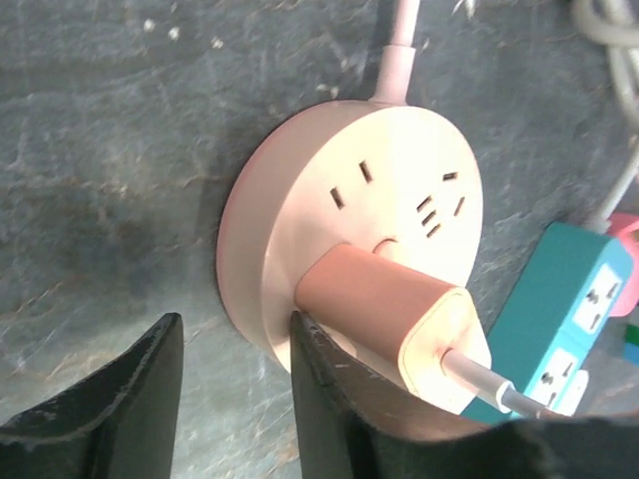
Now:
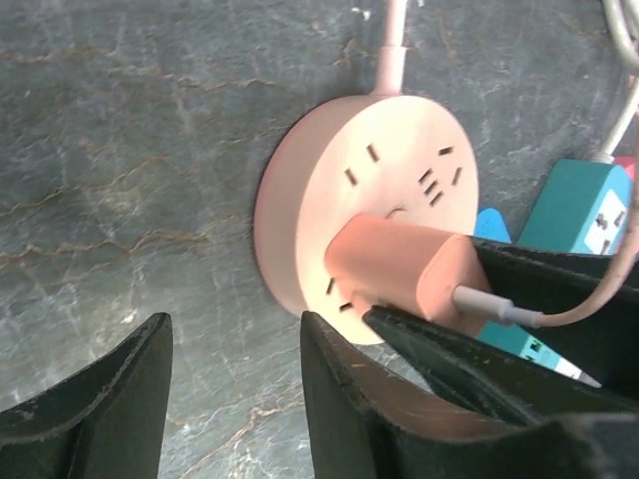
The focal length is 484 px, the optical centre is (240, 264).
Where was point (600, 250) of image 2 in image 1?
[590, 324]
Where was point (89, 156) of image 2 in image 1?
out of view
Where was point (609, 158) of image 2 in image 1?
[605, 223]
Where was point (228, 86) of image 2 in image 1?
[162, 187]
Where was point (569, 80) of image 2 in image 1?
[566, 140]
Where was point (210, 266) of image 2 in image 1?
hidden
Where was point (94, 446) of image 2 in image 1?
on the gripper
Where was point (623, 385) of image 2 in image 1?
out of view
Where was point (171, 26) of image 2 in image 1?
[88, 126]
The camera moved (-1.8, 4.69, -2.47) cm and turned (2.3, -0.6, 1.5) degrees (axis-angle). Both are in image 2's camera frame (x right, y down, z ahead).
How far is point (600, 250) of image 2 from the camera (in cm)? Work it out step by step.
Match in image 1: (590, 324)
Lens distortion: small
Corrected for the turn = (590, 324) rotated by (-2.3, 0.6, -1.5) degrees = (601, 335)
Disparity in y = 335 - 250 = 85 px
Pixels from centre = 335 - 264 = 71 px
Depth = (focal length × move down - pixels from centre × move ahead) / disparity = (484 × 4.69 - 71 × (-2.47)) / 85 = (2269.96 - (-175.37)) / 85 = 2445.33 / 85 = 28.8 cm
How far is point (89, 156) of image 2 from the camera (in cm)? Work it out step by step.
Match in image 1: out of view, so can't triangulate
Depth by eye ≈ 15.5 cm
